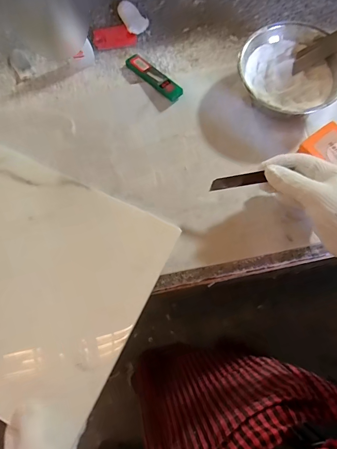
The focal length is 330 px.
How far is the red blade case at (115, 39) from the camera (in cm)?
54.9
